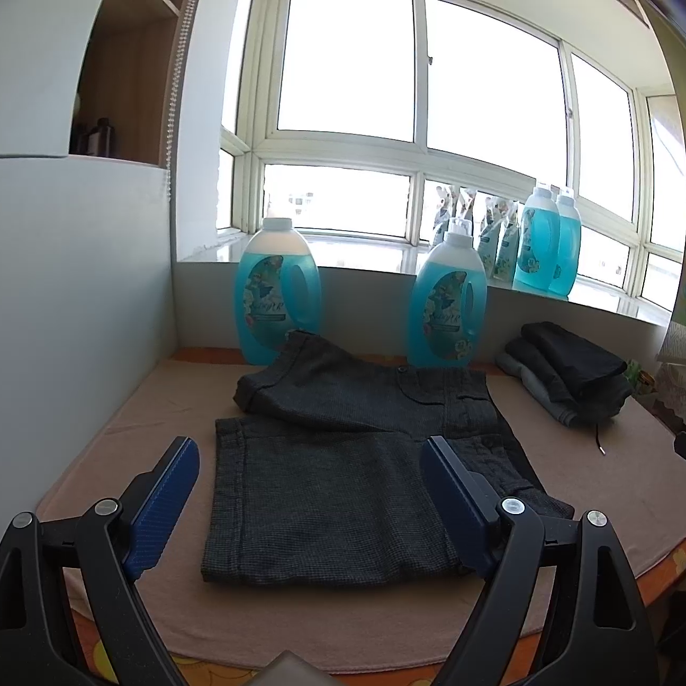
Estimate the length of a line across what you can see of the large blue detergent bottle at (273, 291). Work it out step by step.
Actual size ~ 16.4 cm
Opposite edges: (234, 291), (320, 291)
Size in the image = 320 - 234 = 86 px
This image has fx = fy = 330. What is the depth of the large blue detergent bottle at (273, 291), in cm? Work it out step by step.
Depth = focal length * actual size / size in the image = 330 * 16.4 / 86 = 62.9 cm
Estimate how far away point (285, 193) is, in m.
1.290
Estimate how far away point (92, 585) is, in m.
0.044
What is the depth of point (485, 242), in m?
0.738
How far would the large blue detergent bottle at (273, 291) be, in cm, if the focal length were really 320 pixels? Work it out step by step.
Depth = focal length * actual size / size in the image = 320 * 16.4 / 86 = 61.0 cm
